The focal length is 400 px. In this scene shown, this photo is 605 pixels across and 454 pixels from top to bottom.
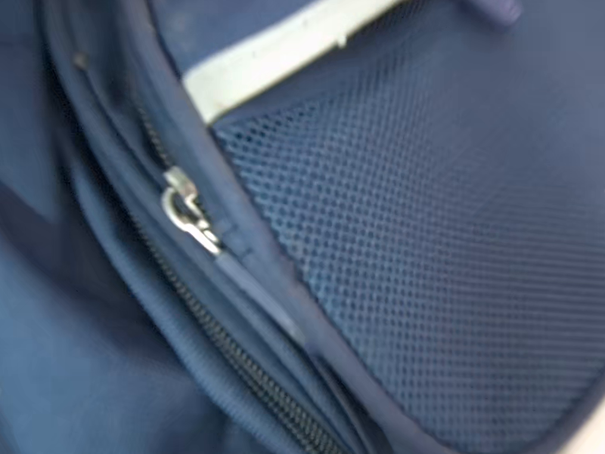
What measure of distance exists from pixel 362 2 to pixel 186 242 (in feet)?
0.20

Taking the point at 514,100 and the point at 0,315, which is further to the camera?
the point at 514,100

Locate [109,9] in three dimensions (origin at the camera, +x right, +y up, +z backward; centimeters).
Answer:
(-3.8, 4.0, -9.2)

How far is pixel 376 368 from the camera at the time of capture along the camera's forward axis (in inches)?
2.94

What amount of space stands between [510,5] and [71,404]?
0.463 ft

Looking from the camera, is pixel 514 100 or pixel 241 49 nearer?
pixel 241 49

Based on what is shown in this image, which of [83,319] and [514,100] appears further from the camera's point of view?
[514,100]

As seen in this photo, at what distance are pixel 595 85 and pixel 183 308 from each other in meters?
0.14

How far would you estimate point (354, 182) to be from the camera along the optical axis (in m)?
0.08

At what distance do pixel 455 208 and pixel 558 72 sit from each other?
0.216ft

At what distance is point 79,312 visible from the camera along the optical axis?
8.6 cm

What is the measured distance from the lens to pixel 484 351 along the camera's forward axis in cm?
8.1

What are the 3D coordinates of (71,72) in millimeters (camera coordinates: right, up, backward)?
(-44, 28, -90)

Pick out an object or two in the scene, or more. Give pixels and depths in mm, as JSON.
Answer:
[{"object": "backpack", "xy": [454, 246], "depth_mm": 87}]

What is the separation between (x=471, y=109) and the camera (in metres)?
0.10

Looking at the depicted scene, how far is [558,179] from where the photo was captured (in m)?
0.10

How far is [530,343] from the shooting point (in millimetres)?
85

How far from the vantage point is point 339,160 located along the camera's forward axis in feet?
0.27
